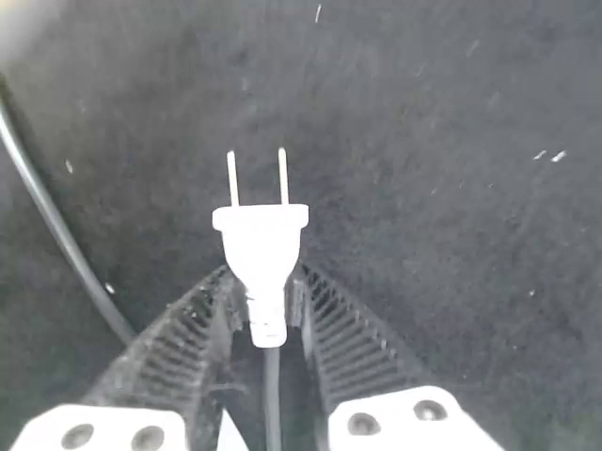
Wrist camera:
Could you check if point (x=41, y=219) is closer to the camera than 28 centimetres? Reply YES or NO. YES
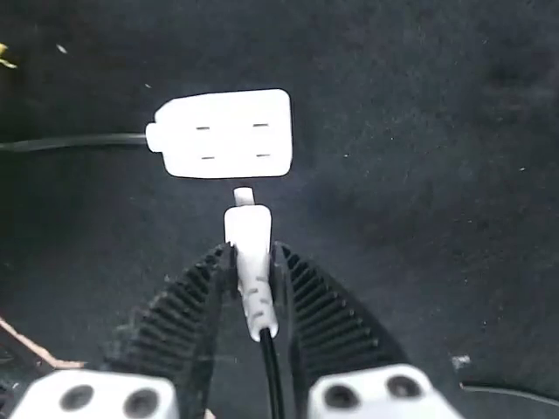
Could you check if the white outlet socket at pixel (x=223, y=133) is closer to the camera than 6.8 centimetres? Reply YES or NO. NO
